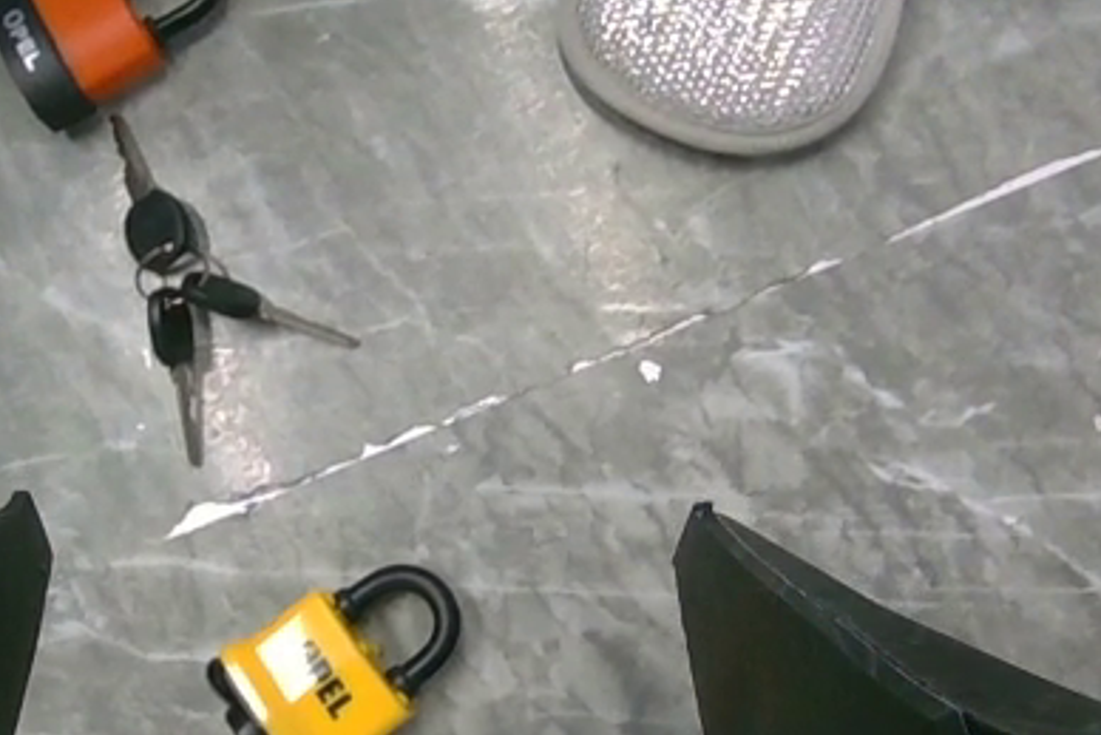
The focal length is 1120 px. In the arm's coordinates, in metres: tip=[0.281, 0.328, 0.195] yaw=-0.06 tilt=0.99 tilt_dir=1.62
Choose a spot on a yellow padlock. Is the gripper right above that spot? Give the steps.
Yellow padlock: at (307, 696)
Going straight down, the gripper lands at: (485, 525)
Gap right in the picture ≈ -0.046 m
Gap up in the picture ≈ -0.046 m
Picture right, in the arm's axes = (cos(yaw), sin(yaw)) = (cos(-0.06), sin(-0.06)) = (0.998, -0.060)
Picture up, in the arm's axes = (-sin(yaw), cos(yaw)) = (0.060, 0.998)
Move = gap right * picture right + gap up * picture up = -0.046 * (0.998, -0.060) + (-0.046) * (0.060, 0.998) = (-0.049, -0.043) m
New position = tip + move = (0.281, 0.328) + (-0.049, -0.043) = (0.232, 0.285) m
Distance to move = sqrt((-0.049)^2 + (-0.043)^2) = 0.065 m
Lined up (within 0.02 m)? 0.065 >= 0.02, so no
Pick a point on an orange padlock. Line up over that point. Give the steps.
Orange padlock: at (75, 43)
Going straight down, the gripper lands at: (485, 525)
Gap right in the picture ≈ -0.120 m
Gap up in the picture ≈ 0.143 m
Picture right, in the arm's axes = (cos(yaw), sin(yaw)) = (cos(-0.06), sin(-0.06)) = (0.998, -0.060)
Picture up, in the arm's axes = (-sin(yaw), cos(yaw)) = (0.060, 0.998)
Move = gap right * picture right + gap up * picture up = -0.120 * (0.998, -0.060) + 0.143 * (0.060, 0.998) = (-0.111, 0.150) m
New position = tip + move = (0.281, 0.328) + (-0.111, 0.150) = (0.170, 0.478) m
Distance to move = sqrt((-0.111)^2 + 0.150^2) = 0.187 m
Lined up to begin with (within 0.02 m)? 0.187 >= 0.02, so no
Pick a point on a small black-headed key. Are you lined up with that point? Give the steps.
Small black-headed key: at (168, 307)
Going straight down, the gripper lands at: (485, 525)
Gap right in the picture ≈ -0.092 m
Gap up in the picture ≈ 0.064 m
Picture right, in the arm's axes = (cos(yaw), sin(yaw)) = (cos(-0.06), sin(-0.06)) = (0.998, -0.060)
Picture up, in the arm's axes = (-sin(yaw), cos(yaw)) = (0.060, 0.998)
Move = gap right * picture right + gap up * picture up = -0.092 * (0.998, -0.060) + 0.064 * (0.060, 0.998) = (-0.088, 0.069) m
New position = tip + move = (0.281, 0.328) + (-0.088, 0.069) = (0.193, 0.397) m
Distance to move = sqrt((-0.088)^2 + 0.069^2) = 0.112 m
Lined up (within 0.02 m)? 0.112 >= 0.02, so no
